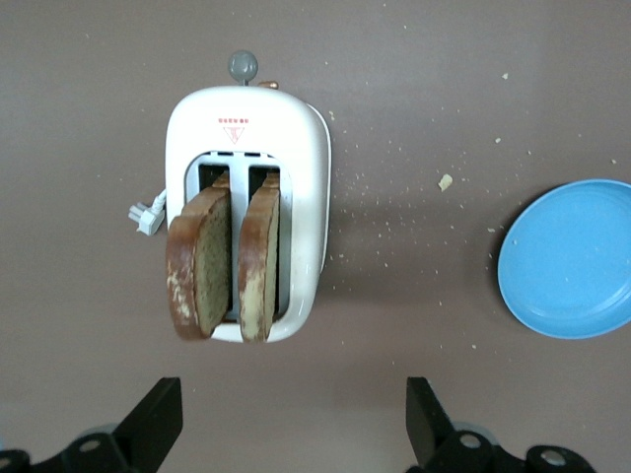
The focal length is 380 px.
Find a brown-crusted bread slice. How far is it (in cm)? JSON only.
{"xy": [259, 227], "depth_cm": 25.0}
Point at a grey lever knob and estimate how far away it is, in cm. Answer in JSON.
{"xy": [242, 64], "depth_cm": 29.9}
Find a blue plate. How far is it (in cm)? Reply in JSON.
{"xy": [564, 270], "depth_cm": 47.3}
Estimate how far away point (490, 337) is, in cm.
50.6
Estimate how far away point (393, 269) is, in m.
0.490
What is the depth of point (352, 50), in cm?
42.6
